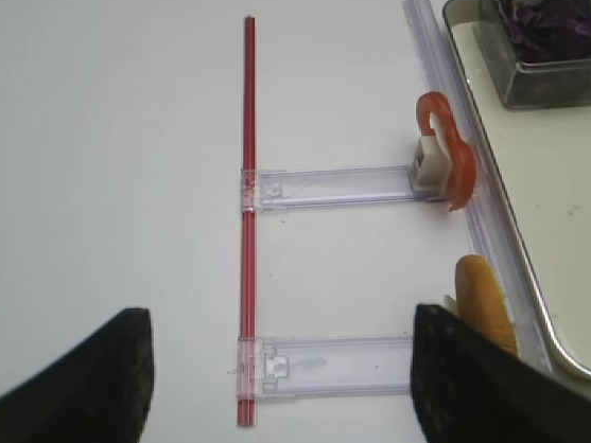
What's the approach distance from the fingertips to the dark purple crinkled cabbage located at (x=559, y=29)?
A. 101 cm B. 72 cm C. 51 cm D. 37 cm
-> D.
you need to point at the dark purple crinkled cabbage located at (x=559, y=29) - up or down in your camera picture?
A. down B. up
-> B.
Please report the left/right offset of the dark purple crinkled cabbage located at (x=559, y=29) from the gripper.
A. 24 cm left B. 24 cm right
-> B.
